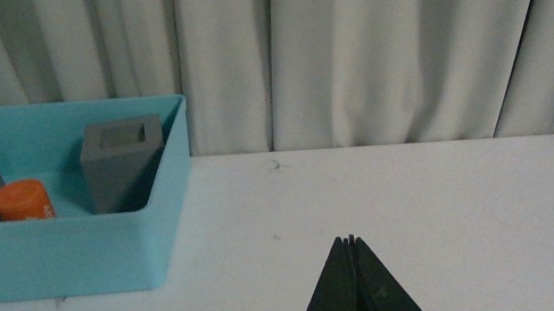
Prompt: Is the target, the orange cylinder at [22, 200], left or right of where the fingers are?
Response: left

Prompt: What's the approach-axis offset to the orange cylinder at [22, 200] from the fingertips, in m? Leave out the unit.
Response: 0.277

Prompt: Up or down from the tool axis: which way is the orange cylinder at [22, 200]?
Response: down

